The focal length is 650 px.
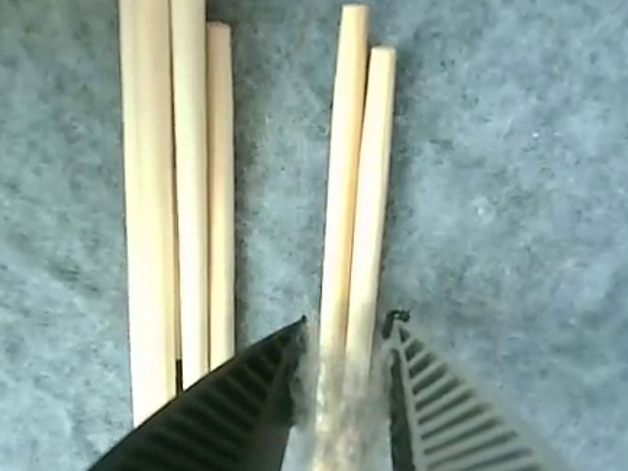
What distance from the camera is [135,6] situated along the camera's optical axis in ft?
0.36

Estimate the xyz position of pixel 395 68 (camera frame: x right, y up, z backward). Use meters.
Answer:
(0.014, 0.030, -0.116)

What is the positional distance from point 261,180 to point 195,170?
13 millimetres

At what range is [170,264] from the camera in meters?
0.13

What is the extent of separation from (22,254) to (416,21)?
0.09 meters

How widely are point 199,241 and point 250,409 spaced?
0.123 ft

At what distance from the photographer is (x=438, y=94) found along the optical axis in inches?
4.68

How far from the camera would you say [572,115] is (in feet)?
0.39

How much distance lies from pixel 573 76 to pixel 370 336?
6.3 centimetres

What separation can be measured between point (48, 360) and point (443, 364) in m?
0.09

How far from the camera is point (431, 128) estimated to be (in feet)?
0.40

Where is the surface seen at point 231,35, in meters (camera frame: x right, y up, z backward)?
(-0.015, 0.035, -0.116)

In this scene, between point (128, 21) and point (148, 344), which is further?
point (148, 344)

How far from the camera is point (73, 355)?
152mm

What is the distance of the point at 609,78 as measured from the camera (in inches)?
4.53

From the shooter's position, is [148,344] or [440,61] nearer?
[440,61]

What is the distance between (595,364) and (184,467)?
0.09 meters

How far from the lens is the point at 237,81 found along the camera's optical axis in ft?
0.40

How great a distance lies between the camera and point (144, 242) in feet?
0.43

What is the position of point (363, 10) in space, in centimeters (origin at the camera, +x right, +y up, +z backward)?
(0.8, 3.9, -11.2)
